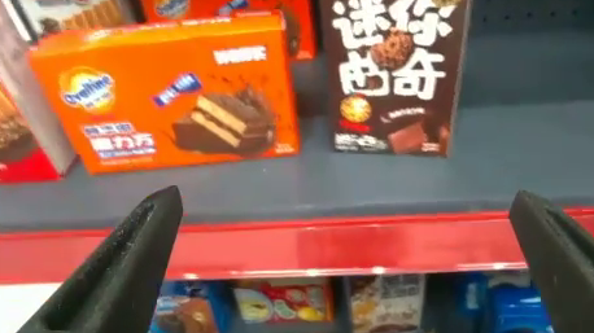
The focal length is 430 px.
the orange wafer box near (164, 88) tip-to-tip length: 17.5 cm
the orange wafer box near (164, 88) grasp width: 10.3 cm
the brown cookie box near (397, 68) to the orange wafer box near (164, 88) straight line: 16.1 cm
